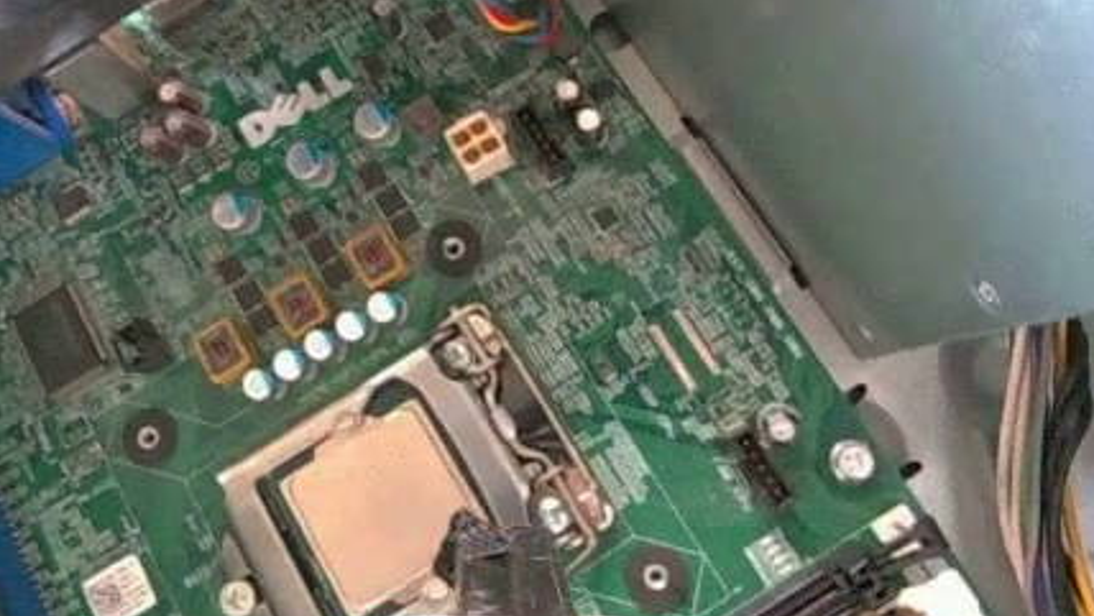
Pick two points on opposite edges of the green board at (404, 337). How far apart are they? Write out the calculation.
Real size: about 16.3 cm
Edges: (37, 570), (683, 161)
Size in pixels = sqrt((683 - 37)^2 + (570 - 161)^2) = 765 px
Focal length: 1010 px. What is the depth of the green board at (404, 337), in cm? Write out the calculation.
Depth = focal length * real size / size in pixels = 1010 * 16.3 / 765 = 21.5 cm
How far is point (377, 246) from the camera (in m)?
0.21
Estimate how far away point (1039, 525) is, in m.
0.18
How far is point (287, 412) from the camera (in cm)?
21.5
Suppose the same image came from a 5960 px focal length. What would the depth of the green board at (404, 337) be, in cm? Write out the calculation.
Depth = focal length * real size / size in pixels = 5960 * 16.3 / 765 = 127.0 cm
